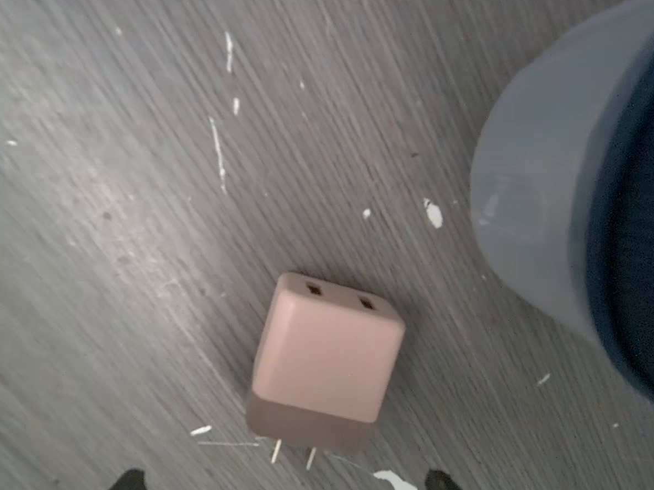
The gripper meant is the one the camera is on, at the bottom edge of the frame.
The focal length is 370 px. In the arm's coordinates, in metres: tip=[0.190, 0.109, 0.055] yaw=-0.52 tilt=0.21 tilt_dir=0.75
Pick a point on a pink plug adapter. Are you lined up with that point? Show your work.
Pink plug adapter: at (328, 358)
Spot straight below the gripper: (301, 433)
Offset right in the picture: about 0.008 m
Offset up in the picture: about 0.024 m
Picture right, in the arm's axes = (cos(yaw), sin(yaw)) = (cos(-0.52), sin(-0.52)) = (0.868, -0.497)
Picture up, in the arm's axes = (-sin(yaw), cos(yaw)) = (0.497, 0.868)
Move = offset right * picture right + offset up * picture up = 0.008 * (0.868, -0.497) + 0.024 * (0.497, 0.868) = (0.019, 0.017) m
New position = tip + move = (0.190, 0.109) + (0.019, 0.017) = (0.209, 0.126) m
Distance to move = sqrt(0.019^2 + 0.017^2) = 0.025 m
Lined up (within 0.02 m)? 0.025 >= 0.02, so no
